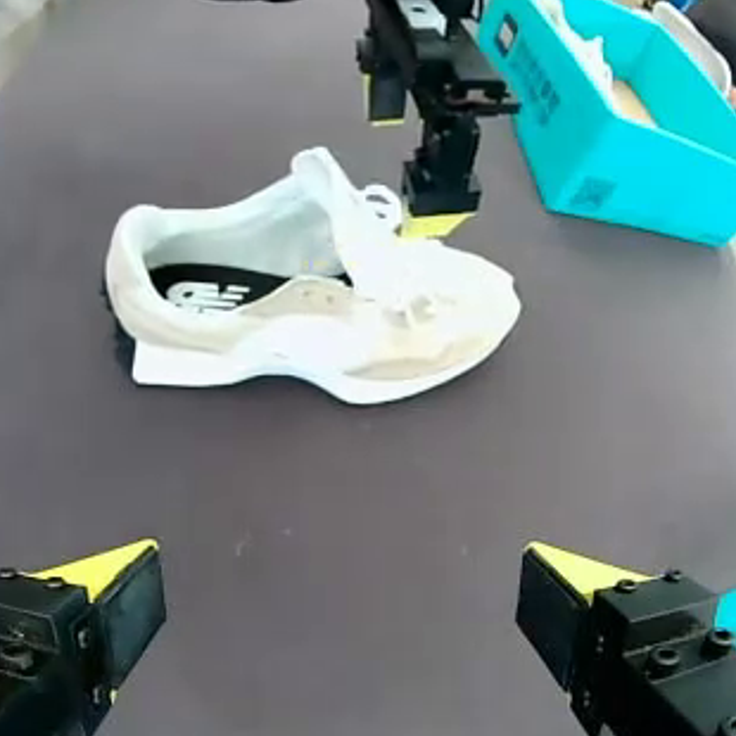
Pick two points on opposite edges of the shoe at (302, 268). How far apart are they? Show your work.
Physical span ≈ 15.3 cm
Edge pixels: (274, 184), (347, 402)
Span in pixels = √((347 − 274)² + (402 − 184)²) = 230 px
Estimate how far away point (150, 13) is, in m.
0.547
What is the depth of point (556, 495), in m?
0.350
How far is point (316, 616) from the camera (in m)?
0.293
